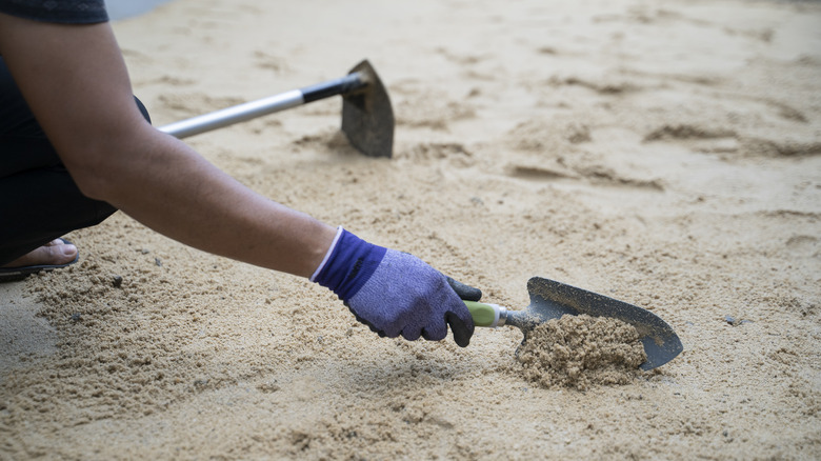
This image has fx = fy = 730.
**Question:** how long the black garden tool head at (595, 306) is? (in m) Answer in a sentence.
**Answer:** I'd say 0.161 m.

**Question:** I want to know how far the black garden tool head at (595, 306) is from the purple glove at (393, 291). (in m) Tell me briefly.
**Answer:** Straight line: 0.218 m.

